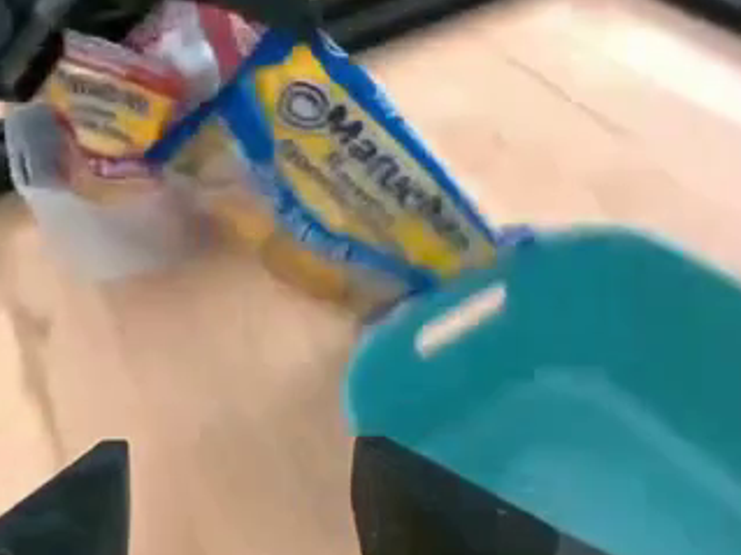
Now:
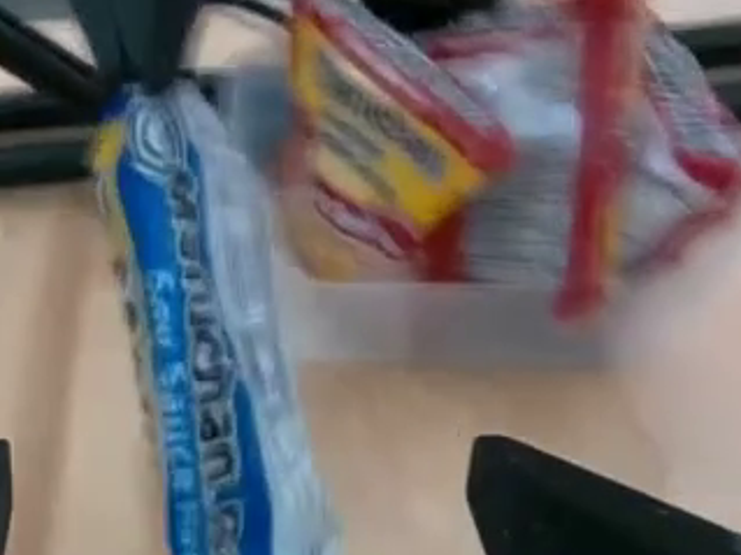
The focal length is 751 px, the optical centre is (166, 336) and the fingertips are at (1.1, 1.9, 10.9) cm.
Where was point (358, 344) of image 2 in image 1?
[145, 250]
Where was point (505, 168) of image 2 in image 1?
[183, 90]
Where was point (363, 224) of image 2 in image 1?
[118, 167]
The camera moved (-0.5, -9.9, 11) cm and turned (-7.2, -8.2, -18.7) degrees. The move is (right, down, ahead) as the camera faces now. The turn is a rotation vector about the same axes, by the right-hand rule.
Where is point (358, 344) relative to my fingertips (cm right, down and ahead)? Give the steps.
In image 1: (145, 250)
Lens distortion: small
With the camera's turn undone = (145, 250) rotated by (7.2, 8.2, 18.7) degrees = (297, 168)
Parallax in y = 168 − 344 = -176 px
Pixels from centre = 168 − 336 = -168 px
Depth = (focal length × move down − pixels from centre × move ahead) / parallax = (751 × (-9.9) − (-168) × 11) / (-176) = (-7434.9 − (-1848)) / (-176) = -5586.9 / (-176) = 31.7 cm
Right of the camera = (x − centre x) × depth / focal length = (358 − 166) × 31.7 / 751 = 8.1 cm
Down from the camera = (y − centre y) × depth / focal length = (344 − 336) × 31.7 / 751 = 0.3 cm
Offset = (right, down, depth) − fingertips = (8.1, 0.3, 31.7) − (1.1, 1.9, 10.9) = (7.0, -1.6, 20.8) cm
Is that point where the fingertips would close? no
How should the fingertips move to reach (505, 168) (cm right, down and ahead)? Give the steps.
In image 1: (183, 90)
Lens distortion: small
With the camera's turn undone = (183, 90) rotated by (7.2, 8.2, 18.7) degrees = (394, 14)
Parallax in y = 14 − 168 = -154 px
Pixels from centre = 14 − 336 = -322 px
Depth = (focal length × move down − pixels from centre × move ahead) / parallax = (751 × (-9.9) − (-322) × 11) / (-154) = (-7434.9 − (-3542)) / (-154) = -3892.9 / (-154) = 25.3 cm
Right of the camera = (x − centre x) × depth / focal length = (505 − 166) × 25.3 / 751 = 11.4 cm
Down from the camera = (y − centre y) × depth / focal length = (168 − 336) × 25.3 / 751 = -5.7 cm
Offset = (right, down, depth) − fingertips = (11.4, -5.7, 25.3) − (1.1, 1.9, 10.9) = (10.3, -7.6, 14.4) cm
Is that point where the fingertips would close? no
